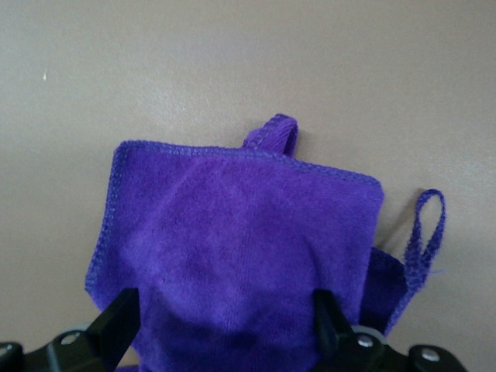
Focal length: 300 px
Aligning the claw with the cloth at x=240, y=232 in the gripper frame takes 1 cm right and 4 cm up.
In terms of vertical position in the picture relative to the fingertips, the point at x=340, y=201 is further up.
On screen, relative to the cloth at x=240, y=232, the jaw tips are lower.
